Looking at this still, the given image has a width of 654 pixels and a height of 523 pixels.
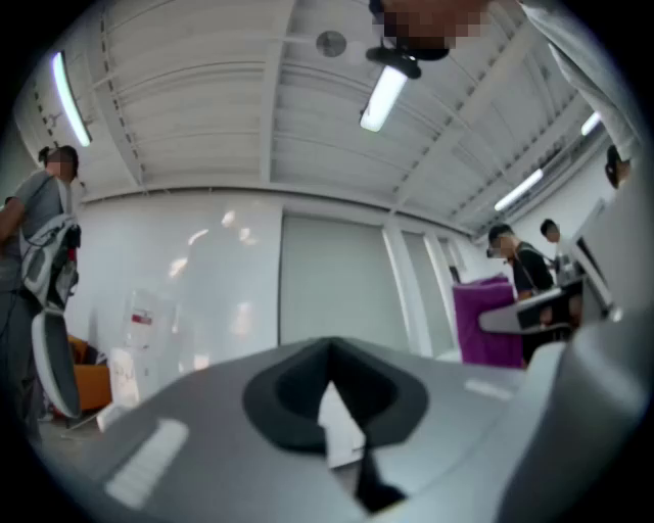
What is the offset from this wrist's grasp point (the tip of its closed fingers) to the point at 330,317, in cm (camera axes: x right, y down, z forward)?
(2.7, 54.2, 148.1)

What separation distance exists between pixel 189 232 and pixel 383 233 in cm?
265.5

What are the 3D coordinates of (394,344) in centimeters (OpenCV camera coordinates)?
(81.3, 100.0, 163.2)

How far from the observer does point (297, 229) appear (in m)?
1.956

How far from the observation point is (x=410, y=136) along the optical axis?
1380mm

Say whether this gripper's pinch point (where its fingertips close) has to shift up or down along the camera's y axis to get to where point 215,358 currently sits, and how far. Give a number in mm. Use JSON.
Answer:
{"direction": "down", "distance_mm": 762}

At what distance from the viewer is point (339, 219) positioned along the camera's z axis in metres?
2.217

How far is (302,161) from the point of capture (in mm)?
1670

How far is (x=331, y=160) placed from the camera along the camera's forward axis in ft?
5.541

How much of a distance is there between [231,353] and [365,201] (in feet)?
7.830

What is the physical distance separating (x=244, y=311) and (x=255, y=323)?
151 millimetres

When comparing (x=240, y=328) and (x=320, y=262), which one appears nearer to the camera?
(x=240, y=328)

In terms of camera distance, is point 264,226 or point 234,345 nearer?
point 234,345

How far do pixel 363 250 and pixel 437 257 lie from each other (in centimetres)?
149.8

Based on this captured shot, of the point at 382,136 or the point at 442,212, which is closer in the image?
the point at 382,136

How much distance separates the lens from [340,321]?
63.00 inches

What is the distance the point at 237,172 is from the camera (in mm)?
1650

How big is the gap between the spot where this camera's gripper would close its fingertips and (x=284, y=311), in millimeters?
1513

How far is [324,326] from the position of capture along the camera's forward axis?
5.022ft

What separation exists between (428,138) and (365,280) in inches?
77.65

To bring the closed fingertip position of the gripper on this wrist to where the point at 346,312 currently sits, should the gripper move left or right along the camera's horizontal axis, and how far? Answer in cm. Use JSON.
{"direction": "right", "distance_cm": 21.1}

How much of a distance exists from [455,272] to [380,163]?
260.6 cm

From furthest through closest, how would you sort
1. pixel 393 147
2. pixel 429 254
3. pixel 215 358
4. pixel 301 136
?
pixel 429 254 → pixel 393 147 → pixel 301 136 → pixel 215 358

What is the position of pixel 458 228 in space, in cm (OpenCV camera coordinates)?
(285.2, -73.1, 272.0)

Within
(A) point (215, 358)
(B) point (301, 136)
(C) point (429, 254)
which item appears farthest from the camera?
(C) point (429, 254)

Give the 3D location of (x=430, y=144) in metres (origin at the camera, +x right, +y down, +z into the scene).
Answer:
(1.301, -1.479, 1.438)

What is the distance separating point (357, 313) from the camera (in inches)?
66.48
